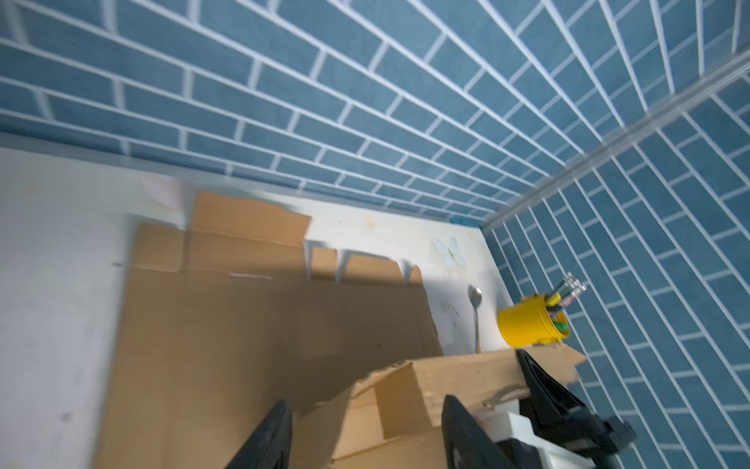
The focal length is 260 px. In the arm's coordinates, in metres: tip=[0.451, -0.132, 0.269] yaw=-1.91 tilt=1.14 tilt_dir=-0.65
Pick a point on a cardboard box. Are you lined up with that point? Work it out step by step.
Cardboard box: pixel (235, 334)
Spot straight below the gripper: (223, 432)
Offset right in the picture ≈ -0.010 m, ignoring height (the point only appears right of the landing spot because of the viewpoint)
Offset up in the picture ≈ 0.093 m
Picture right, in the arm's axes = (cos(yaw), sin(yaw)) = (cos(-1.91), sin(-1.91)) = (-0.333, -0.943)
Picture up, in the arm's axes = (-sin(yaw), cos(yaw)) = (0.943, -0.333)
Move = offset right × picture right + offset up × picture up = -0.010 × (-0.333, -0.943) + 0.093 × (0.943, -0.333) = (0.091, -0.022) m
Target = tip + move = (0.451, -0.132) + (0.091, -0.022) = (0.542, -0.154) m
Distance to move = √(0.091² + (-0.022)²) = 0.094 m
Lined up (within 0.02 m)? 0.094 ≥ 0.02, so no
